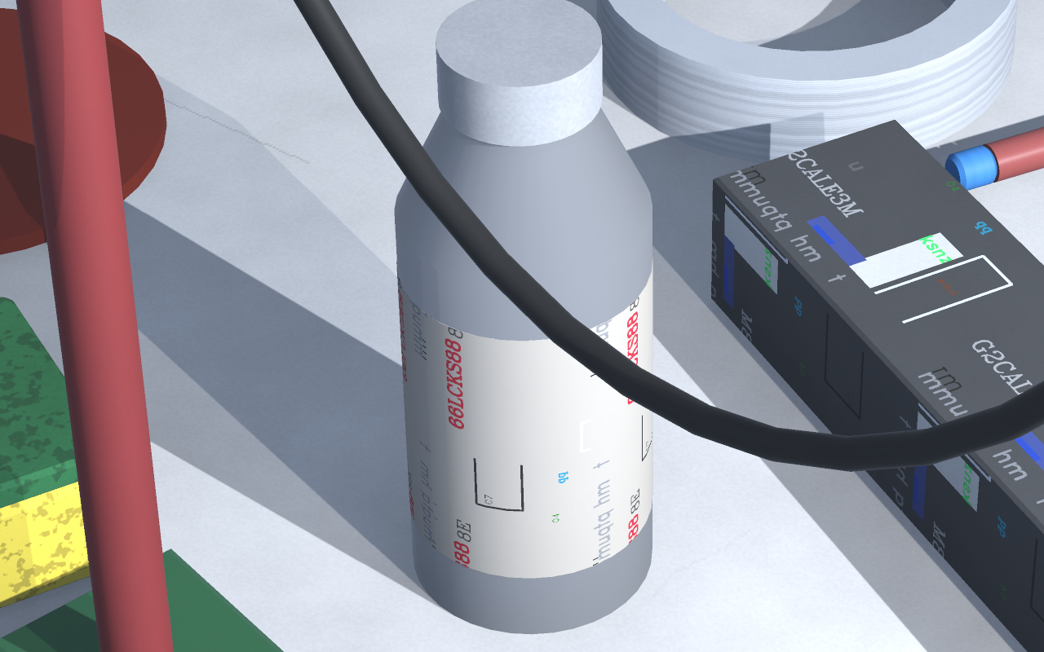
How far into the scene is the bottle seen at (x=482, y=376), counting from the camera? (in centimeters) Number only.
68.7

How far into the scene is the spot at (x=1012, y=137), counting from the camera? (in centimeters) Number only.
83.6

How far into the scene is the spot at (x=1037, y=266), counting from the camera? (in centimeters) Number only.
75.9

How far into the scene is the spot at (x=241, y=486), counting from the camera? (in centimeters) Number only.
76.3

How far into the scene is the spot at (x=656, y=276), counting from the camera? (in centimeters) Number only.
81.4

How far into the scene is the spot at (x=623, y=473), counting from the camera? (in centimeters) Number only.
71.1

